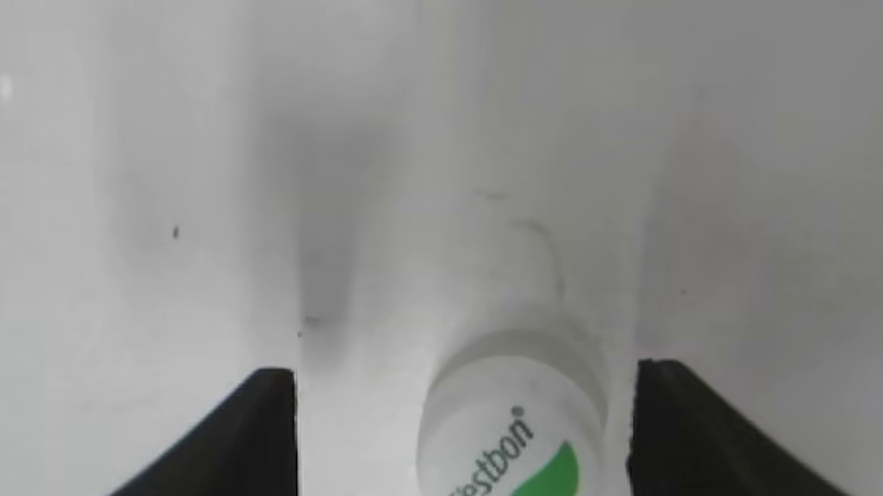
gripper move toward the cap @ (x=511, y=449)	0.3 inches to the right / 0.1 inches down / 0.1 inches back
